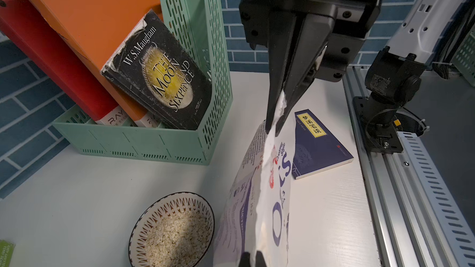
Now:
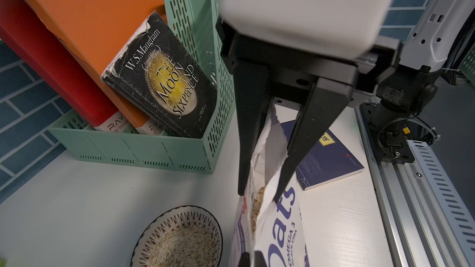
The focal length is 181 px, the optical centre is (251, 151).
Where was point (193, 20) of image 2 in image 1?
[189, 18]
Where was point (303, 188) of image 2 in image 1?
[295, 177]
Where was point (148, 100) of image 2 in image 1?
[145, 93]
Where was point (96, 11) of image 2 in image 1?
[95, 10]
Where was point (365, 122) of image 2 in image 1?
[357, 115]
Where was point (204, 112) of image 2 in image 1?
[200, 106]
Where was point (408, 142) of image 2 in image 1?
[398, 133]
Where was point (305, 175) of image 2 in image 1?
[297, 165]
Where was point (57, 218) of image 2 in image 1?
[61, 207]
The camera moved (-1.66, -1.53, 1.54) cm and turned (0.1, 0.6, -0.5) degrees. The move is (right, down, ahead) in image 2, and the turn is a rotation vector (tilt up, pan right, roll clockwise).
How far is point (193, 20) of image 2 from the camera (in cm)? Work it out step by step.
Match in image 1: (189, 18)
Lens distortion: small, but non-square pixels can throw off triangulation
Estimated depth ≈ 39.0 cm
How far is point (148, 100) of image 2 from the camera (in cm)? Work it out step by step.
Match in image 1: (145, 93)
Lens distortion: small
With the camera's turn undone = (145, 93) rotated by (-0.1, -0.6, 0.5) degrees = (143, 92)
Disparity in y = 92 - 100 = -8 px, too small to triangulate
Estimated depth ≈ 27.8 cm
